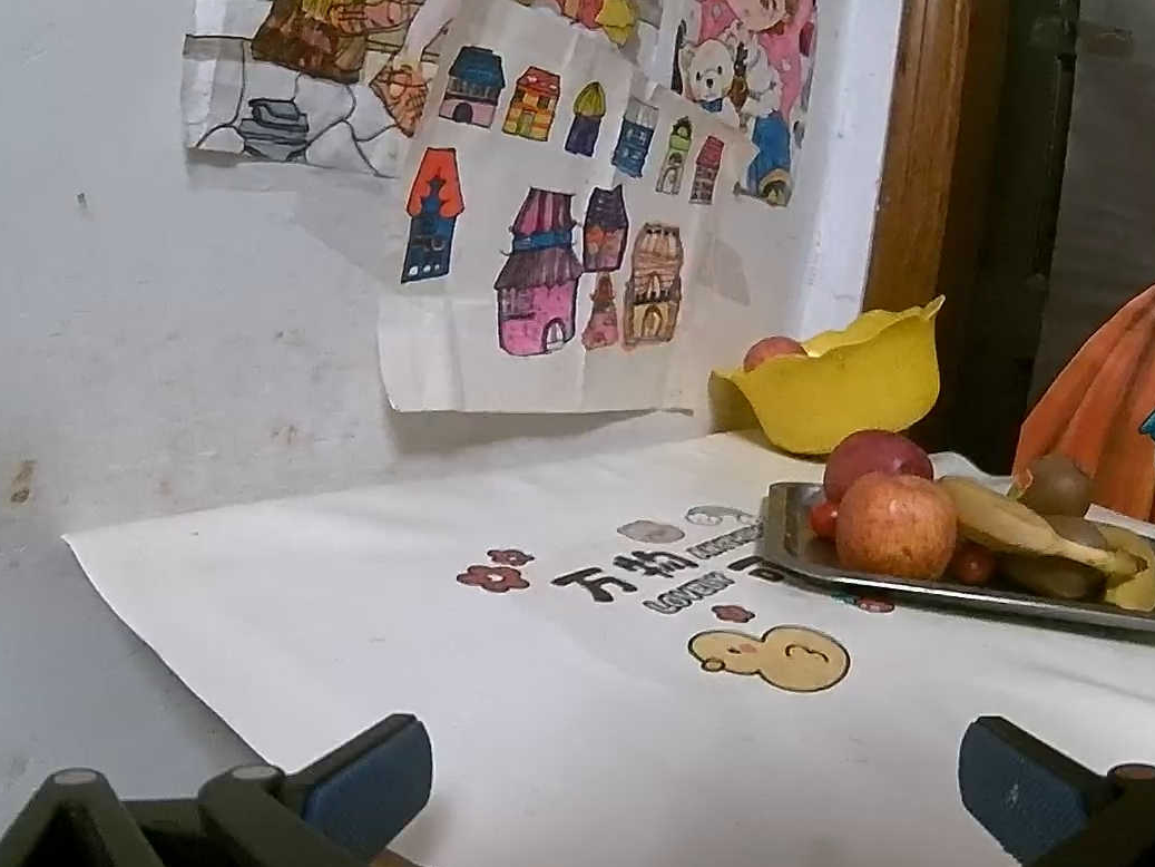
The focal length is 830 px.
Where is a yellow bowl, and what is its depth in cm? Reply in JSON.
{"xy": [870, 374], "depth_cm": 67.1}
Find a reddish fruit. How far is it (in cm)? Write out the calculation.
Pixel: (896, 520)
Endpoints: (837, 519), (956, 531)
Apparent span = √((956 − 837)² + (531 − 519)²) = 120 px
Real span ≈ 6.4 cm
Depth = focal length × real span ÷ apparent span = 830 × 6.4 ÷ 120 = 44.3 cm
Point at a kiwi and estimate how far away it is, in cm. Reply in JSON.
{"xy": [1056, 486], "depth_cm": 48.1}
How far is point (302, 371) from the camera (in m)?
0.394
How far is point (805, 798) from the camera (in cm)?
23.7
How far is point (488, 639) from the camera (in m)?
0.302
